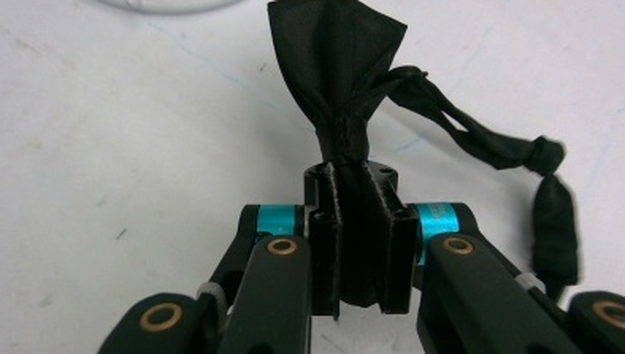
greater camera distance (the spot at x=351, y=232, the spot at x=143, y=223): spot at x=143, y=223
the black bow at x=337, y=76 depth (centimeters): 9.0
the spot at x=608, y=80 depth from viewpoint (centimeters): 16.3
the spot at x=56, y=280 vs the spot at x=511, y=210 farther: spot at x=511, y=210
